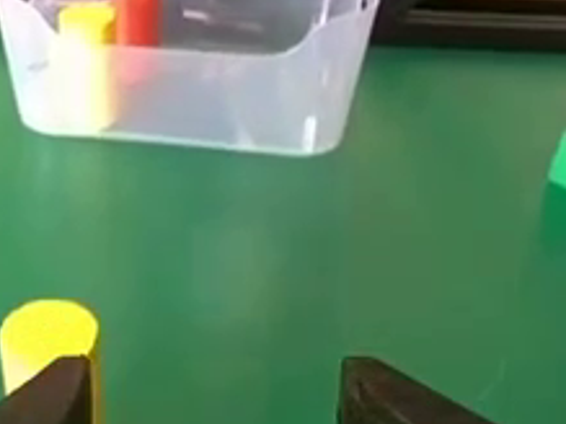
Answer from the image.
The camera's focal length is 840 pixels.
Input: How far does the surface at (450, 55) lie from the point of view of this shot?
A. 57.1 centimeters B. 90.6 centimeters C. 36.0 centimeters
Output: A.
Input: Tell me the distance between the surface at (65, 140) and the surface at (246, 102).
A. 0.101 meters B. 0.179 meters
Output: A.
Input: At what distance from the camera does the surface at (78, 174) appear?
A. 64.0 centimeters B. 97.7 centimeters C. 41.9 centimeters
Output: C.
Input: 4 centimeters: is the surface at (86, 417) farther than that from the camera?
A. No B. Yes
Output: B.
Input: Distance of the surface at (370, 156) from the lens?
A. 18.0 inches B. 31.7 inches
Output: A.
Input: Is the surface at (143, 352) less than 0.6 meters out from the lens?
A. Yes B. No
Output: A.
